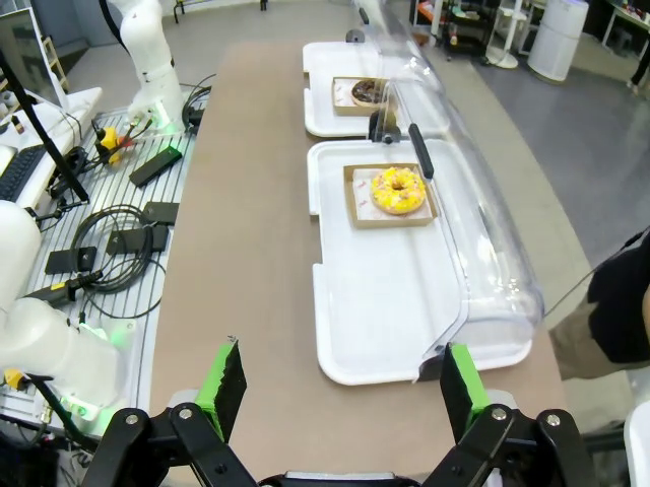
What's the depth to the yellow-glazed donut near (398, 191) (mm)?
Somewhere near 613 mm.
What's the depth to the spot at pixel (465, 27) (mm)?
Somewhere near 2695 mm.
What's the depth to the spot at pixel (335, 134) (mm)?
Somewhere near 714 mm.
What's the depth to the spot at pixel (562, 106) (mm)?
Somewhere near 2488 mm.
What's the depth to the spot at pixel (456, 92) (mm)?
Somewhere near 2456 mm.
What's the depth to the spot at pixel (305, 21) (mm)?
Somewhere near 3101 mm.
